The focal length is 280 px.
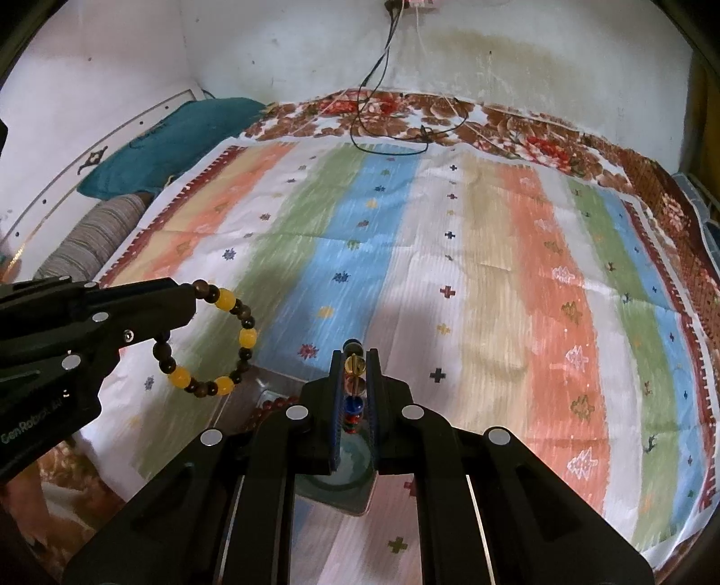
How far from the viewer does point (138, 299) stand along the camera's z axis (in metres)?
0.09

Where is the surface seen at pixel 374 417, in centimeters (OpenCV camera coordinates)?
(0.5, 3.8, 7.9)

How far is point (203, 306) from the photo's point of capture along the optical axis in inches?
13.69

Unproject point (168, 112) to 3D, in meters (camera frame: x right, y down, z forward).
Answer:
(-0.786, -0.750, 0.752)

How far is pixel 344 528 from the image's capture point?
0.576ft

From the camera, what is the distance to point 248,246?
41.9cm

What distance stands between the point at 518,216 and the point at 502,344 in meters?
0.28

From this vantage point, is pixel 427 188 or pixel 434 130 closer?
pixel 427 188

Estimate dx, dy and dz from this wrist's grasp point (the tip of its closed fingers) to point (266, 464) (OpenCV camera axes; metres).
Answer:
(-0.024, 0.006, -0.073)

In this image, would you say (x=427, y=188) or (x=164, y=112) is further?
(x=164, y=112)

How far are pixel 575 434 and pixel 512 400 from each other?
0.10 meters

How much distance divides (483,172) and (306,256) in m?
0.43

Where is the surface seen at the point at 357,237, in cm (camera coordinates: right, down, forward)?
(-0.3, -8.6, 41.3)

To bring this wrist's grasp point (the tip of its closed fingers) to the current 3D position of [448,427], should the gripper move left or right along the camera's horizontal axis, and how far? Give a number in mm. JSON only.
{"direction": "right", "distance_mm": 25}

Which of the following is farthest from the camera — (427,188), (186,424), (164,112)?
(164,112)

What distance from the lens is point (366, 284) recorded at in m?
0.36

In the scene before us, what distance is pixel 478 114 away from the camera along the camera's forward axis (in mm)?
660

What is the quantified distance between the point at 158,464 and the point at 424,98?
42.58 inches

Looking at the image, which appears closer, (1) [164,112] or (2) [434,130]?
(2) [434,130]

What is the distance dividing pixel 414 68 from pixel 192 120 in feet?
2.51

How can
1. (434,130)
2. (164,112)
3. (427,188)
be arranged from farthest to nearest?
1. (164,112)
2. (434,130)
3. (427,188)

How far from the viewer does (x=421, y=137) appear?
65.3 cm

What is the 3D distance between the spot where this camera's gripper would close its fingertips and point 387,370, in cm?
15.9

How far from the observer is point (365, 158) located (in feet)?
1.93

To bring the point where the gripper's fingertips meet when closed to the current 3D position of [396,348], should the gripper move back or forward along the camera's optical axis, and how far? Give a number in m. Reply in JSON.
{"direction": "forward", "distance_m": 0.166}

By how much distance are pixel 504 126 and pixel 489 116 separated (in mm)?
56

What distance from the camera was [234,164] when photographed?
0.66m
